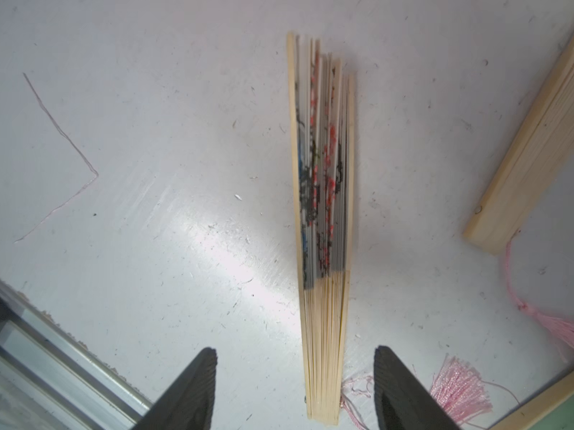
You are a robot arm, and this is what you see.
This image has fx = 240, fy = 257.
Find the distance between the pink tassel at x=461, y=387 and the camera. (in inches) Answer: 6.6 inches.
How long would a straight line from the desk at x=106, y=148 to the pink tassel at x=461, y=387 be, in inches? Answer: 10.8 inches.
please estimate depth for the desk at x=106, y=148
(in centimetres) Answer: 14.6 centimetres.
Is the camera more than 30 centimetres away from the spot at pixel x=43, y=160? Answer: No.
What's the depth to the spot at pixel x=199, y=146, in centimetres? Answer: 14.7 centimetres.
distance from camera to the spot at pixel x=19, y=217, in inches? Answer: 5.9 inches.
